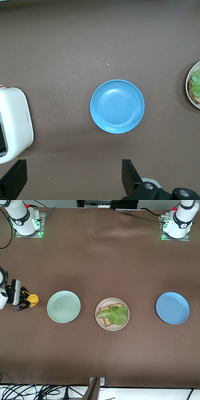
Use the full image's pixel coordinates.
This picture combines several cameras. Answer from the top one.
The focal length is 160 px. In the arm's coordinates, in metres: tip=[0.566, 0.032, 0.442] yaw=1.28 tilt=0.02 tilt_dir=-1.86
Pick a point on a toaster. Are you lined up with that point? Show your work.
Toaster: pixel (13, 120)
Spot straight below the gripper: (85, 107)
Error right in the image: about -0.208 m
Error up in the image: about -0.017 m
Image right, in the arm's axes = (cos(yaw), sin(yaw)) = (cos(1.28), sin(1.28)) = (0.287, 0.958)
Image up, in the arm's axes = (-sin(yaw), cos(yaw)) = (-0.958, 0.287)
Move = error right * image right + error up * image up = -0.208 * (0.287, 0.958) + (-0.017) * (-0.958, 0.287) = (-0.043, -0.204) m
New position = tip + move = (0.566, 0.032) + (-0.043, -0.204) = (0.523, -0.172) m
Length of the move = sqrt((-0.043)^2 + (-0.204)^2) = 0.208 m
Lined up (within 0.02 m)? 0.208 >= 0.02, so no
